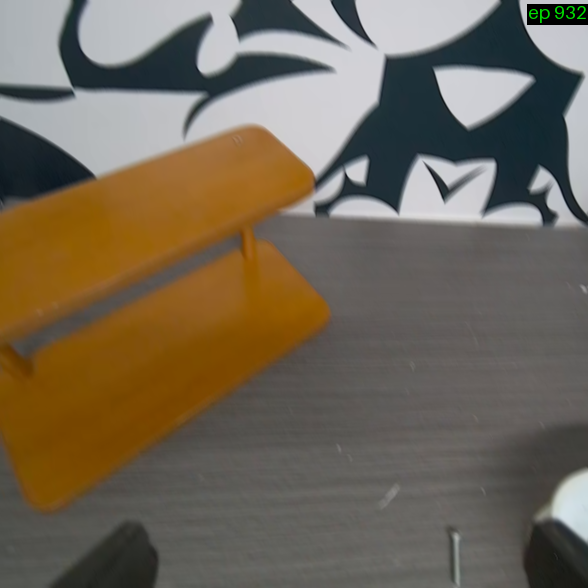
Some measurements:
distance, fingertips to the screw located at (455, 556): 27.4 cm
